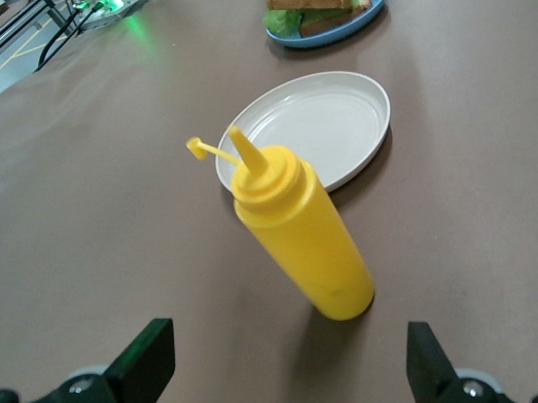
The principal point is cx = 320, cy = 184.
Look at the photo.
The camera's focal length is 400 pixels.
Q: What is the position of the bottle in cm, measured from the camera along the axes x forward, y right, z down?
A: [19.6, -1.9, 0.9]
